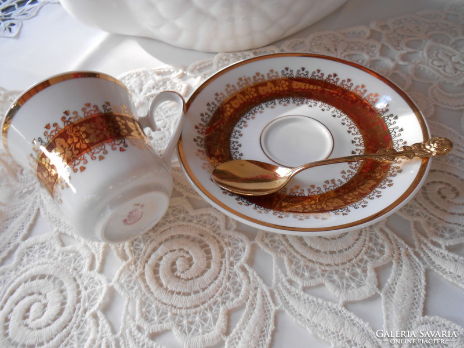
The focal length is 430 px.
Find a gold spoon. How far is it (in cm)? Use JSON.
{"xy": [281, 176], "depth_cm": 19.8}
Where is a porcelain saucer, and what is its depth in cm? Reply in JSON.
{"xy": [302, 135], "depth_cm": 21.6}
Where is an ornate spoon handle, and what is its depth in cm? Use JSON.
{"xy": [393, 154], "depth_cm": 19.3}
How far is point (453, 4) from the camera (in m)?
0.278
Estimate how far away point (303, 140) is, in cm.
21.5
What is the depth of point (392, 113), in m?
0.214
